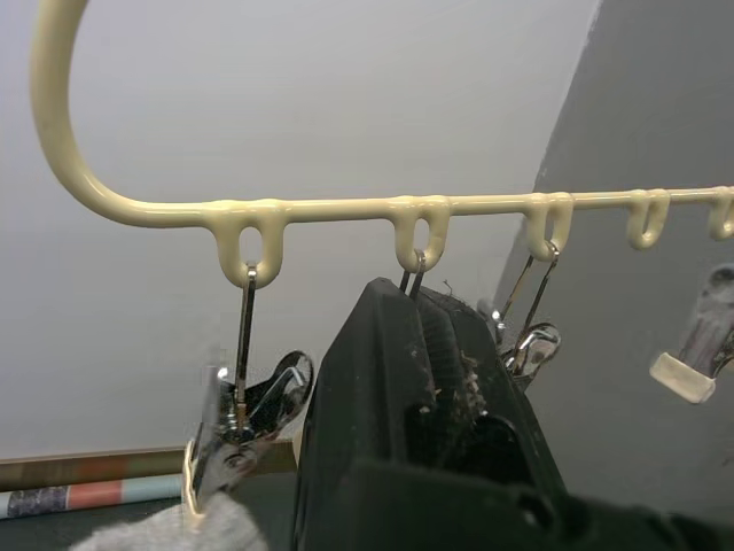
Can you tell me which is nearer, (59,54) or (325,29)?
(59,54)

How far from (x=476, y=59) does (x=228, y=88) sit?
42.4 centimetres

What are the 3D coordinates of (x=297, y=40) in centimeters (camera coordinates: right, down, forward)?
(-10.6, -35.4, 67.4)

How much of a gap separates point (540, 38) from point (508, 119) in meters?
0.15

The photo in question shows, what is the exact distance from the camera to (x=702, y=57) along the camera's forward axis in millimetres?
650

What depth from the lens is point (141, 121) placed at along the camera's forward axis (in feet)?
2.12

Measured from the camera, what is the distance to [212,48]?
643mm

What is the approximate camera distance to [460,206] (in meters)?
0.12

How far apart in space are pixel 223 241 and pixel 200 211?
0.42 inches

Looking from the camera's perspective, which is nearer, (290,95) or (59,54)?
(59,54)

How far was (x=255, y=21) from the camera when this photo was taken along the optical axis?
0.64 metres

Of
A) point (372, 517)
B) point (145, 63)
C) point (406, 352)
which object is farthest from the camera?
point (145, 63)

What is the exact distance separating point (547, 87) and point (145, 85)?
69.8 cm

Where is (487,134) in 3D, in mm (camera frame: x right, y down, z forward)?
(227, -265, 845)

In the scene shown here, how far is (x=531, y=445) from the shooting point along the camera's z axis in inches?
2.44

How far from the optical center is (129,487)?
0.83 m

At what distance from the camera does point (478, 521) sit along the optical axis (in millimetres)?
46

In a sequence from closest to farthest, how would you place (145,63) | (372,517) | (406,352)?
(372,517), (406,352), (145,63)

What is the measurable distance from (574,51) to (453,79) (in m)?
0.25

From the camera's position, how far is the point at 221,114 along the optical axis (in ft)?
2.24

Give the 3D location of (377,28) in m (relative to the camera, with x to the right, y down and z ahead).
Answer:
(0.016, -0.391, 0.705)

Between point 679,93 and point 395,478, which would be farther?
point 679,93

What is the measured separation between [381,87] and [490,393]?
75.4 cm
